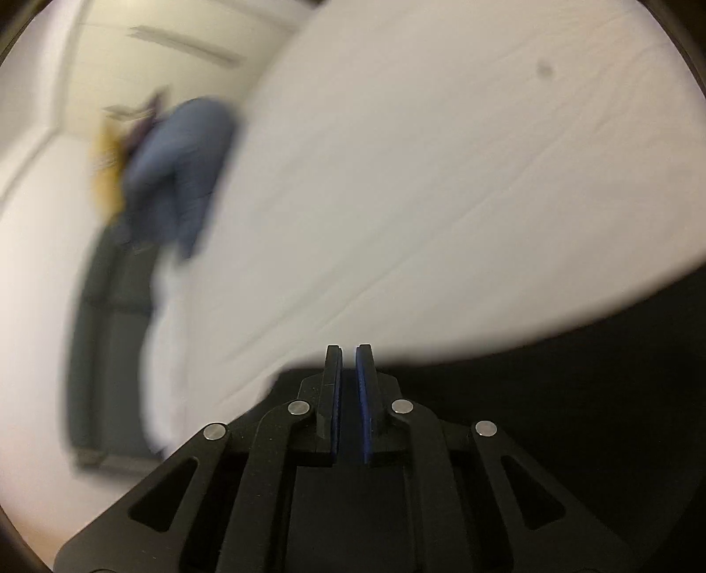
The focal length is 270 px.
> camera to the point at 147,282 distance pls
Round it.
54 inches
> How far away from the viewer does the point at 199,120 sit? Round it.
27 inches
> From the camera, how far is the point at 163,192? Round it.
28 inches
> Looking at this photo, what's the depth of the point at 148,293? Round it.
53 inches
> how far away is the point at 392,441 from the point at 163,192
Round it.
38 inches
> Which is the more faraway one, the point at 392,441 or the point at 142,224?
the point at 142,224
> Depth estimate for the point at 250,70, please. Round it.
61 inches
